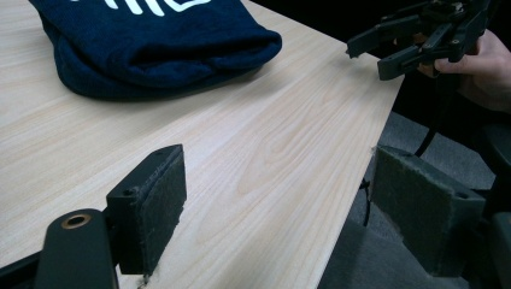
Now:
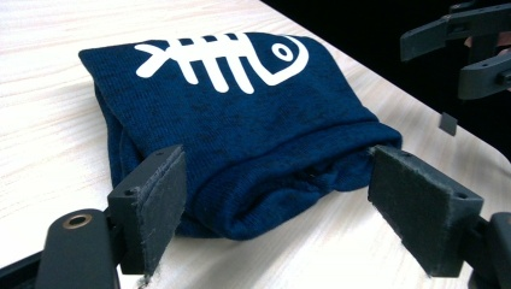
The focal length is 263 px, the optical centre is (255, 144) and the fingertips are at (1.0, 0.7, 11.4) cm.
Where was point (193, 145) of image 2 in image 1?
[109, 35]
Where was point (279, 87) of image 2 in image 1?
[185, 12]
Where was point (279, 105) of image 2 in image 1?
[183, 22]
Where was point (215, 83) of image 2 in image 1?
[131, 9]
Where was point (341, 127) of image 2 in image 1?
[229, 30]
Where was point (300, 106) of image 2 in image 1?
[199, 20]
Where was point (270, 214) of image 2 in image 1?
[167, 74]
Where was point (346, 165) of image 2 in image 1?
[234, 54]
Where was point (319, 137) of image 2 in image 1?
[209, 34]
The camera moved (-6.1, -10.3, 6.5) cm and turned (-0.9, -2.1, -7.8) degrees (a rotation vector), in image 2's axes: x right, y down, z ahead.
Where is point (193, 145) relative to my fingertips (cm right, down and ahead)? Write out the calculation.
Match in image 1: (109, 35)
Lens distortion: small
Corrected for the turn = (109, 35) rotated by (0.9, 2.1, 7.8) degrees = (136, 14)
Parallax in y = 14 - 145 = -131 px
Pixels from centre = 14 - 144 = -130 px
Depth = (focal length * move down - pixels from centre * move ahead) / parallax = (263 * (-10.3) - (-130) * 6.5) / (-131) = (-2708.9 - (-845)) / (-131) = -1863.9 / (-131) = 14.2 cm
Right of the camera = (x - centre x) * depth / focal length = (193 - 255) * 14.2 / 263 = -3.3 cm
Down from the camera = (y - centre y) * depth / focal length = (145 - 144) * 14.2 / 263 = 0.1 cm
Offset = (right, down, depth) - fingertips = (-3.3, 0.1, 14.2) - (1.0, 0.7, 11.4) = (-4.3, -0.6, 2.8) cm
Would closing now pinch that exact spot? no
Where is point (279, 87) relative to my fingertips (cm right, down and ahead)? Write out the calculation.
Match in image 1: (185, 12)
Lens distortion: small
Corrected for the turn = (185, 12) rotated by (0.9, 2.1, 7.8) degrees = (213, 0)
Parallax in y = 0 - 87 = -87 px
Pixels from centre = 0 - 144 = -144 px
Depth = (focal length * move down - pixels from centre * move ahead) / parallax = (263 * (-10.3) - (-144) * 6.5) / (-87) = (-2708.9 - (-936)) / (-87) = -1772.9 / (-87) = 20.4 cm
Right of the camera = (x - centre x) * depth / focal length = (279 - 255) * 20.4 / 263 = 1.9 cm
Down from the camera = (y - centre y) * depth / focal length = (87 - 144) * 20.4 / 263 = -4.4 cm
Offset = (right, down, depth) - fingertips = (1.9, -4.4, 20.4) - (1.0, 0.7, 11.4) = (0.9, -5.1, 9.0) cm
Would closing now pinch that exact spot? no
